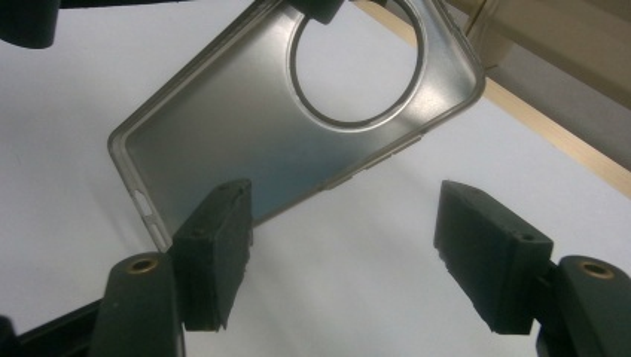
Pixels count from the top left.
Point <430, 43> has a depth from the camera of 10.9 centimetres.
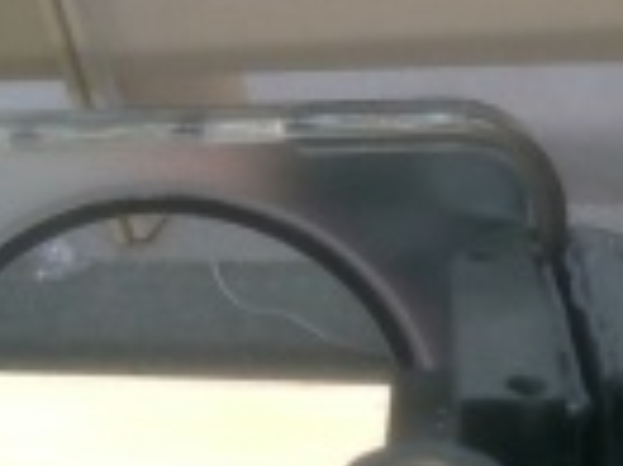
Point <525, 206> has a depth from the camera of 12.4 centimetres.
